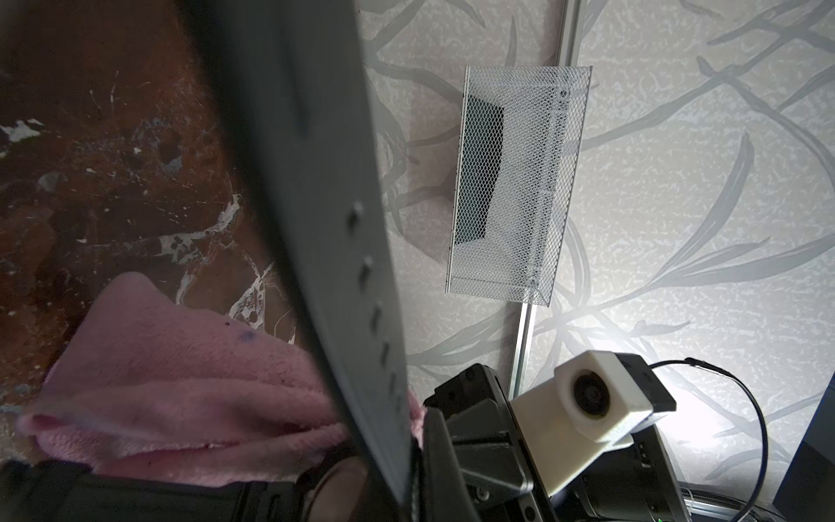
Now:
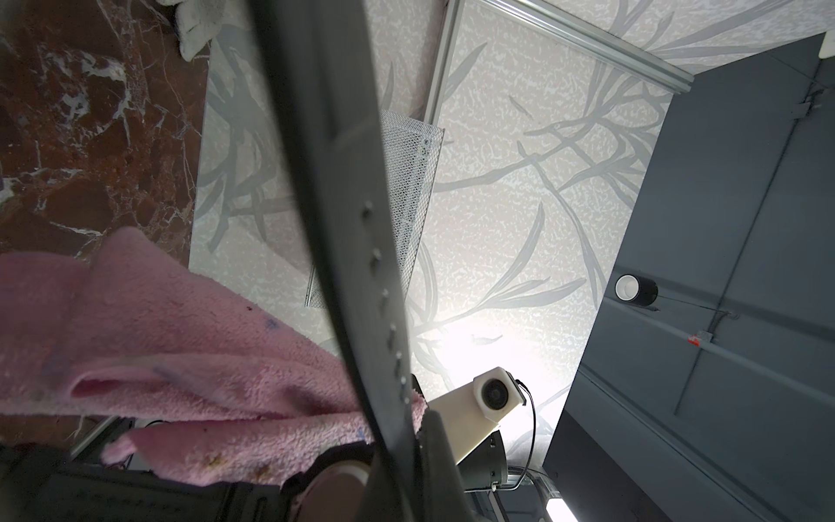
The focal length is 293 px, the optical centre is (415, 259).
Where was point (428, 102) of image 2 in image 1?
[561, 47]
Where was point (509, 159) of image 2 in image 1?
[684, 86]
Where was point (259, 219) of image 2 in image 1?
[396, 215]
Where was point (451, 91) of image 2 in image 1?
[591, 23]
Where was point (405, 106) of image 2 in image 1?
[532, 61]
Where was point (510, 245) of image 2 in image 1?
[694, 200]
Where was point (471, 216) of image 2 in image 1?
[630, 172]
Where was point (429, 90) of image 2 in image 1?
[562, 31]
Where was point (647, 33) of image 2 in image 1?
out of view
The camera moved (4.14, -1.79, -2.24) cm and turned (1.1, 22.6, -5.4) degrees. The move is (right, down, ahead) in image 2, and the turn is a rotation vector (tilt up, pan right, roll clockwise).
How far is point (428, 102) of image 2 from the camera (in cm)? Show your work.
In image 1: (561, 47)
Lens distortion: small, but non-square pixels can throw off triangulation
Depth by eye ~ 57.8 cm
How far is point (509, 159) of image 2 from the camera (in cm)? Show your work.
In image 1: (684, 86)
Lens distortion: small, but non-square pixels can throw off triangulation
Depth by eye ~ 66.2 cm
